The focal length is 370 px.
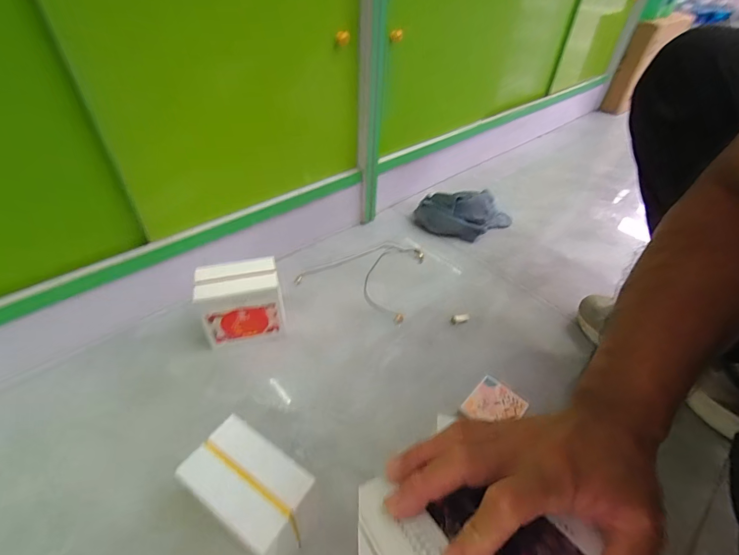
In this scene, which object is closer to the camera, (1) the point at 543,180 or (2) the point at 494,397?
(2) the point at 494,397

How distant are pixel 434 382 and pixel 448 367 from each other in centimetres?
3.6

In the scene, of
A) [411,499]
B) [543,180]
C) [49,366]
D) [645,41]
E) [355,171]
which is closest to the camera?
[411,499]

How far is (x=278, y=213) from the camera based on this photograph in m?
0.660

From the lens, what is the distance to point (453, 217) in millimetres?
776

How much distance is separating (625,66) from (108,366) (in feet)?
5.516

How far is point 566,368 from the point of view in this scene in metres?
0.564

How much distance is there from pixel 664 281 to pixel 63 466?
0.650 metres

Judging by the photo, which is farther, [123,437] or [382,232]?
[382,232]

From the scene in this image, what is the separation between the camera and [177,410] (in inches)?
19.09

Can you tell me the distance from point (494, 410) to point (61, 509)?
52.7cm

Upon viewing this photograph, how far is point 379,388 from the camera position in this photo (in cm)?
53.7

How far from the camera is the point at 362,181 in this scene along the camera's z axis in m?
0.762

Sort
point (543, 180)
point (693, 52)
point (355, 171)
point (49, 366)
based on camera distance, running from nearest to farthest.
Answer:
point (693, 52), point (49, 366), point (355, 171), point (543, 180)

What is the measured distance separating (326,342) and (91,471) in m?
0.325

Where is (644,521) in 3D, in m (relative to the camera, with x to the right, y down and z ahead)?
(0.152, 0.135, 0.204)

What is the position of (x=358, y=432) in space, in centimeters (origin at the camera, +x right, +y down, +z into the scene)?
(-1.5, 20.6, 48.8)

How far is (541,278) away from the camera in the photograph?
2.304 feet

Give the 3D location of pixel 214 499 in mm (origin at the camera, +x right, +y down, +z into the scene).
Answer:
(-135, 194, 322)

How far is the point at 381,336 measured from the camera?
60.2cm

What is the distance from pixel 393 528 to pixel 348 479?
0.230 metres

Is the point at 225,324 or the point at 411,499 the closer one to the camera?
the point at 411,499

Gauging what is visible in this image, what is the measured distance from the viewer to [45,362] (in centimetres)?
52.7
